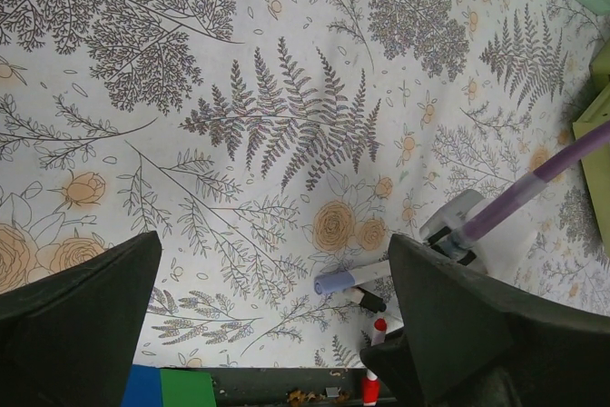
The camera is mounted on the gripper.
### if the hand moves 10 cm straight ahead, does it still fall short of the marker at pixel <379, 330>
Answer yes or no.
no

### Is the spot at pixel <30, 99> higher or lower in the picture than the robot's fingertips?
higher

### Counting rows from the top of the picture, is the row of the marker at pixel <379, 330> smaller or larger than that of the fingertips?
larger

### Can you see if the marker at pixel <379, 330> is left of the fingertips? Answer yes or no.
no

